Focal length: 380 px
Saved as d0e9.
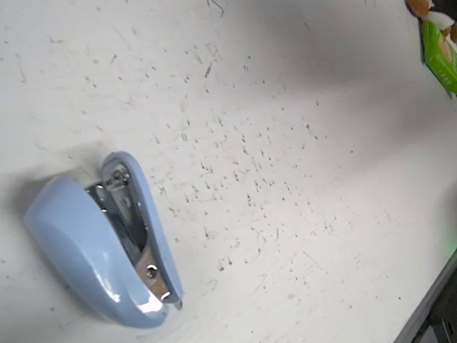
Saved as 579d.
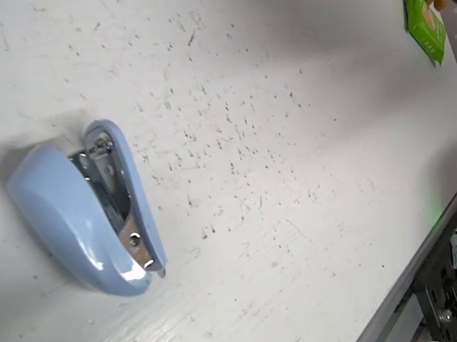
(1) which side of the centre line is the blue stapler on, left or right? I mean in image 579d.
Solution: left
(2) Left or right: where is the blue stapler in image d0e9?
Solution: left
